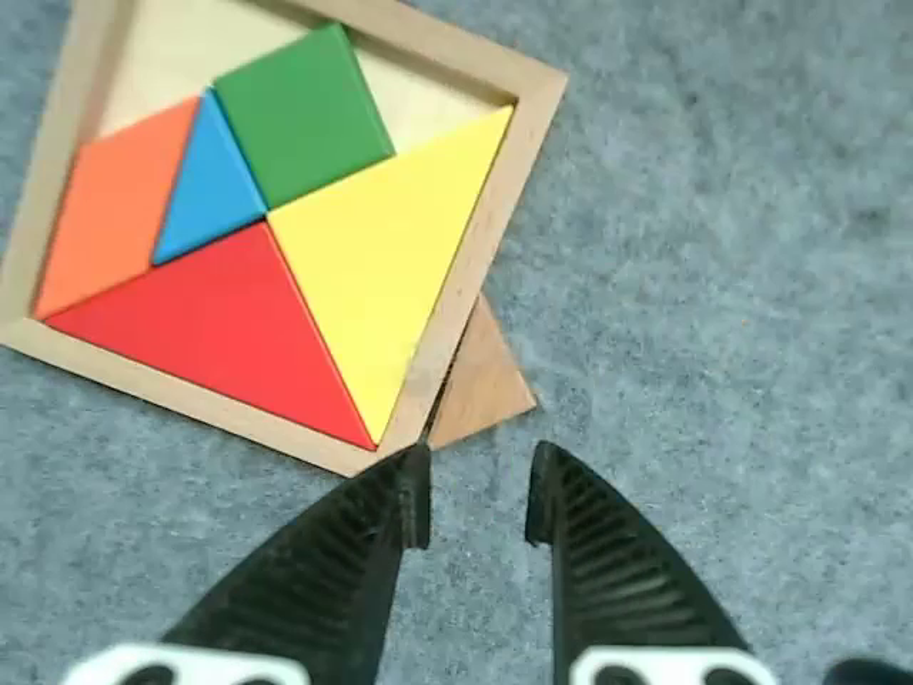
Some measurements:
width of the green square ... 4cm
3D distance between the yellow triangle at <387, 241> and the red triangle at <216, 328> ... 5cm
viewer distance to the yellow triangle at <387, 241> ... 17cm
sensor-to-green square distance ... 16cm
